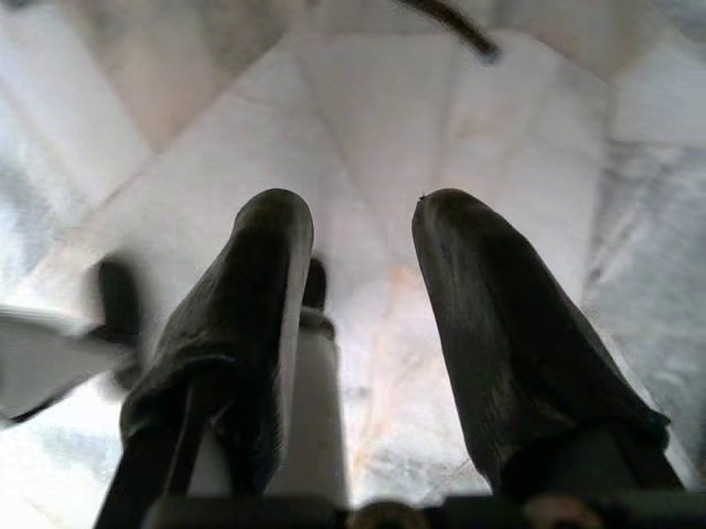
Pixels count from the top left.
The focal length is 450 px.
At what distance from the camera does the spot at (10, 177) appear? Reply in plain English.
I'd estimate 610 millimeters.
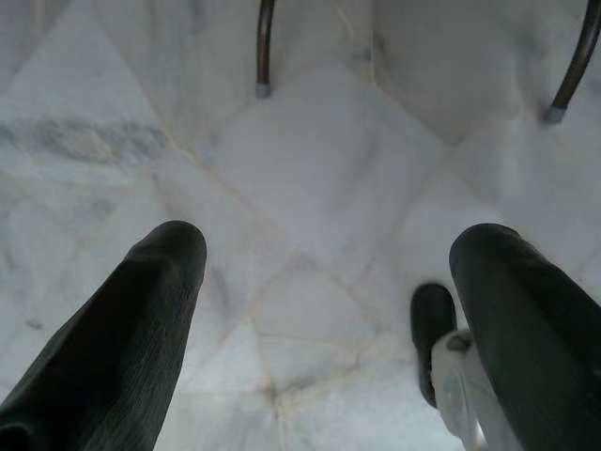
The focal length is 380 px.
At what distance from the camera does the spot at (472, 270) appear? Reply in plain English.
I'd estimate 90 millimeters.
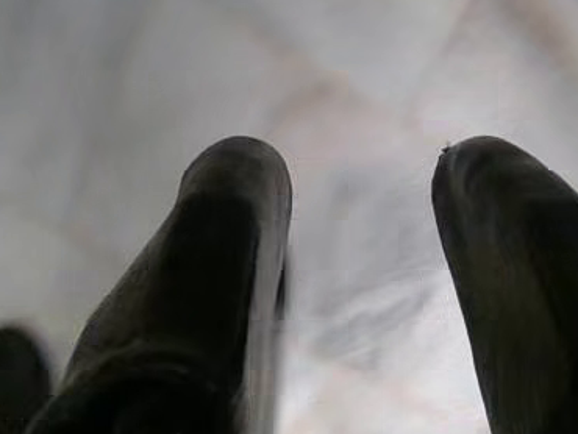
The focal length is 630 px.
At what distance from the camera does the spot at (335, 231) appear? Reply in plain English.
I'd estimate 640 millimeters.
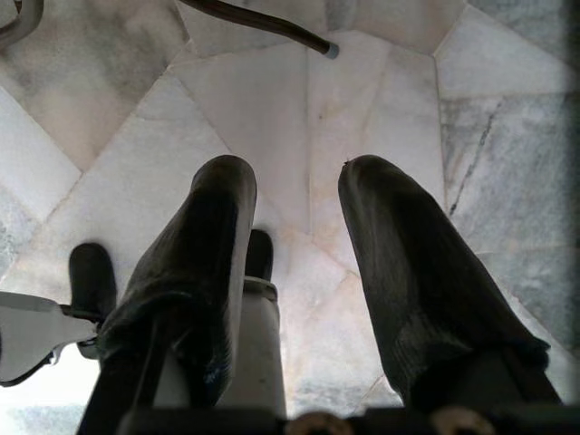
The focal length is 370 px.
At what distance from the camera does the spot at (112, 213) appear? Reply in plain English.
I'd estimate 644 millimeters.
